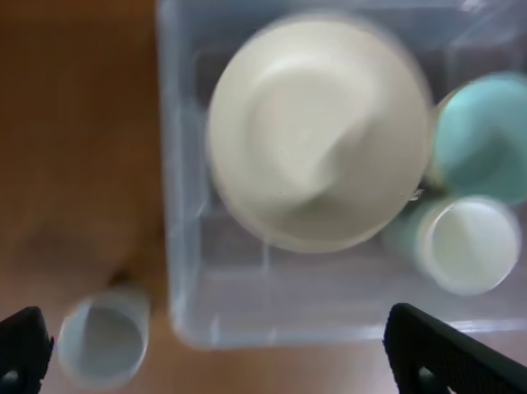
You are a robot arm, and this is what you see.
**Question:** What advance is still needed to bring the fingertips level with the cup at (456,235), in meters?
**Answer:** 0.178m

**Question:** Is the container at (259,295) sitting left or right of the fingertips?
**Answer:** right

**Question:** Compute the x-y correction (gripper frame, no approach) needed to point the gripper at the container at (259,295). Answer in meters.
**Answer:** right by 0.041m, down by 0.204m

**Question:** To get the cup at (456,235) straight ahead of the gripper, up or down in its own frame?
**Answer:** down

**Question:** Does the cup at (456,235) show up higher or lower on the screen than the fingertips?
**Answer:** higher

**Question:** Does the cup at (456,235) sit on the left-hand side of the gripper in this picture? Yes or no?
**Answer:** no

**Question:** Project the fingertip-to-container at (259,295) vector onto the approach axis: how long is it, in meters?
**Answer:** 0.243m

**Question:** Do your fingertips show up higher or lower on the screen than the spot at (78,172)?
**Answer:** lower

